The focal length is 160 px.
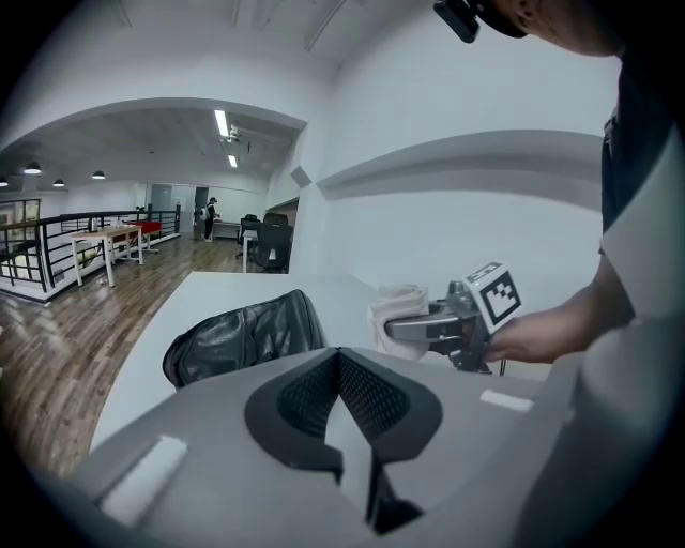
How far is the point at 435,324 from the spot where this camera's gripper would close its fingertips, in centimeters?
14.5

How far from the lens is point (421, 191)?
0.703 metres

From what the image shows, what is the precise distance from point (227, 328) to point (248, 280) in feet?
1.450

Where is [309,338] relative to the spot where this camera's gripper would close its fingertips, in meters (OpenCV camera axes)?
(-0.049, 0.050, 0.122)

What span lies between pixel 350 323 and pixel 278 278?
1.558ft

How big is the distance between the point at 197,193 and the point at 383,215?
652.2 cm

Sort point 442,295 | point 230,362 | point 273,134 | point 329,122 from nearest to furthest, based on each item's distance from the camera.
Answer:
point 230,362 < point 442,295 < point 329,122 < point 273,134

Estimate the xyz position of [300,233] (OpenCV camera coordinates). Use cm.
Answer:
(-38.8, -39.2, 166.8)

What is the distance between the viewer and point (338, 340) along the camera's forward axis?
1.457 feet

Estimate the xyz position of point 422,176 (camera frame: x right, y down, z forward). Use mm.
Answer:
(428, -475, 688)

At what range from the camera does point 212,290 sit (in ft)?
1.811

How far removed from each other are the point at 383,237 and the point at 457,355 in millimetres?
810

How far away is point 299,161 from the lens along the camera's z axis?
139.1 cm

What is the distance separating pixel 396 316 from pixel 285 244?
2.299 metres

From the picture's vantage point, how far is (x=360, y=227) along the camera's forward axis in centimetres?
111.5

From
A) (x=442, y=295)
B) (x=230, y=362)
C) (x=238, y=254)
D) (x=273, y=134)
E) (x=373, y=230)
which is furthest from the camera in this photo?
(x=238, y=254)

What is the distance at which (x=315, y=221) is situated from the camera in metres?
1.574

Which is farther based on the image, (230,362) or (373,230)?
(373,230)

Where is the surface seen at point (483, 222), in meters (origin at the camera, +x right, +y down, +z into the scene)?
(0.550, -0.183, 0.472)

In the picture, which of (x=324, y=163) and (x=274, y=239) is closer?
(x=324, y=163)

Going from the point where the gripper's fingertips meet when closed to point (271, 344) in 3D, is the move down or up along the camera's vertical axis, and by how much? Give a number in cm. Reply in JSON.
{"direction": "down", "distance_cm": 7.5}

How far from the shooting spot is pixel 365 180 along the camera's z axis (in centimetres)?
106.3

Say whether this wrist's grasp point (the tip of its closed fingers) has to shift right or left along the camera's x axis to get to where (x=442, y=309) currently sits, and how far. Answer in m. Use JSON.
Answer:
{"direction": "right", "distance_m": 0.150}

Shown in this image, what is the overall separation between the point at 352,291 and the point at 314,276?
27.0 centimetres

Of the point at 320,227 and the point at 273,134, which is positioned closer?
the point at 320,227

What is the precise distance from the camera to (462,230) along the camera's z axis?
0.544 metres

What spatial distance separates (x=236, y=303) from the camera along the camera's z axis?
508 millimetres
